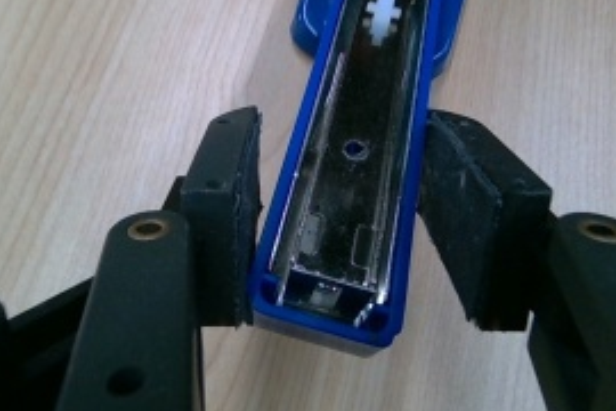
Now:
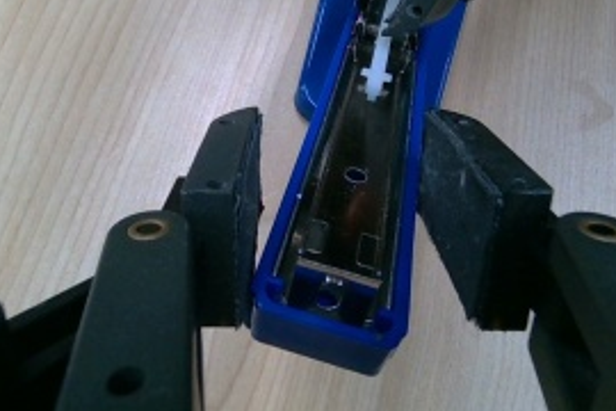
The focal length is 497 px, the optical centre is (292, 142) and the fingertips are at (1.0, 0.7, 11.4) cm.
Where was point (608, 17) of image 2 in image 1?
out of view
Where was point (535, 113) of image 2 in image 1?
[556, 46]
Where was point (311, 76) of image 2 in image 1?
[311, 6]
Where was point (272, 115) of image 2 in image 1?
[266, 47]
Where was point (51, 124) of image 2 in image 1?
[13, 57]
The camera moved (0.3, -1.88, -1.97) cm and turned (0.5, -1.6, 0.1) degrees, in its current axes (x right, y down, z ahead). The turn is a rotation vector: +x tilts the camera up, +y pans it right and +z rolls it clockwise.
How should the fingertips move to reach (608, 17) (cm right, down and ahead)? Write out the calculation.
Match in image 1: out of view, so can't triangulate
Depth by eye ≈ 19.2 cm
Right of the camera = (x − centre x) × depth ÷ focal length = (608 − 292) × 19.2 ÷ 497 = 12.2 cm
Down from the camera = (y − centre y) × depth ÷ focal length = (17 − 142) × 19.2 ÷ 497 = -4.8 cm
Offset = (right, down, depth) − fingertips = (12.2, -4.8, 19.2) − (1.0, 0.7, 11.4) = (11.2, -5.5, 7.8) cm
Between the fingers? no
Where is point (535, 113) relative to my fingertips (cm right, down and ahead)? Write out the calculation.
Match in image 1: (556, 46)
Lens distortion: small
Corrected for the turn = (556, 46) rotated by (-0.5, 1.6, -0.1) degrees = (573, 49)
Parallax in y = 49 − 113 = -64 px
Pixels from centre = 49 − 142 = -93 px
Depth = (focal length × move down − pixels from centre × move ahead) ÷ parallax = (497 × (-1.88) − (-93) × (-1.97)) ÷ (-64) = (-934.36 − 183.21) ÷ (-64) = -1117.57 ÷ (-64) = 17.5 cm
Right of the camera = (x − centre x) × depth ÷ focal length = (535 − 292) × 17.5 ÷ 497 = 8.6 cm
Down from the camera = (y − centre y) × depth ÷ focal length = (113 − 142) × 17.5 ÷ 497 = -1.0 cm
Offset = (right, down, depth) − fingertips = (8.6, -1.0, 17.5) − (1.0, 0.7, 11.4) = (7.6, -1.7, 6.1) cm
Between the fingers? no
